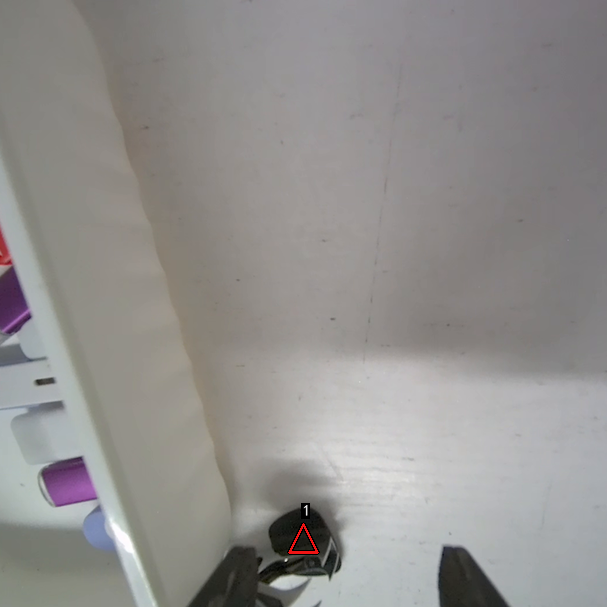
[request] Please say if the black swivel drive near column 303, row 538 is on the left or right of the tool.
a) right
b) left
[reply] b
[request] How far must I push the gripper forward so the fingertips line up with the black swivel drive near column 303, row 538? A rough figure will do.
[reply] 4 centimeters.
